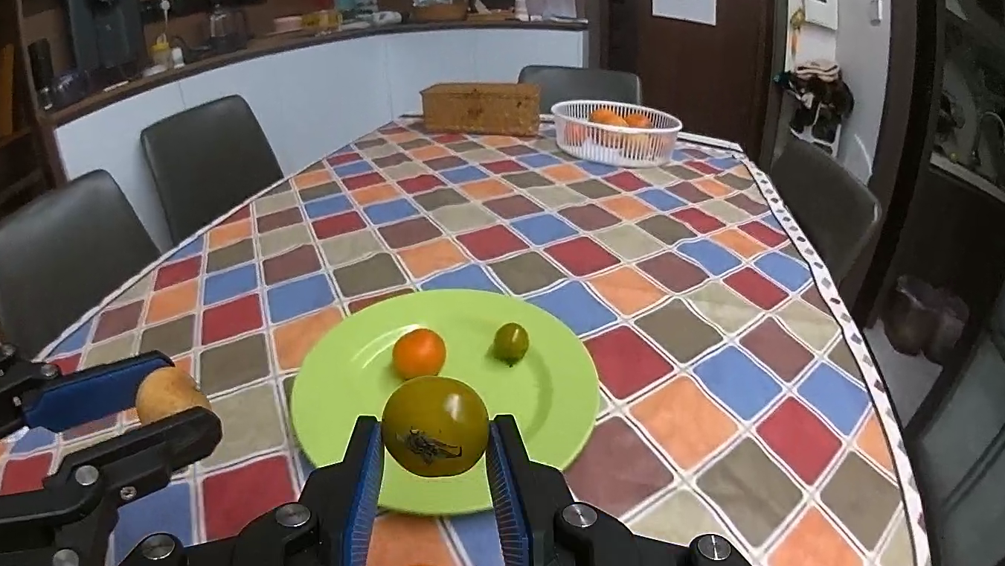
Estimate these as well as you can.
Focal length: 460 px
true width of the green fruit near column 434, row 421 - 28 mm
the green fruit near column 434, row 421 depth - 113 mm
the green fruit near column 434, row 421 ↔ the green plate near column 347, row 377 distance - 246 mm
